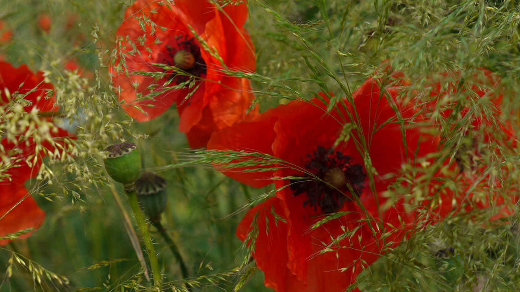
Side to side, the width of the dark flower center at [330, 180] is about 26 mm.
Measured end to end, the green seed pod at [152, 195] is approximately 19 mm.
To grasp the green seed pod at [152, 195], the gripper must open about 10 mm.
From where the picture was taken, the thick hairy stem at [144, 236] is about 212 mm away.
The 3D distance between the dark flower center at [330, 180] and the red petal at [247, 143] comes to 39 mm.
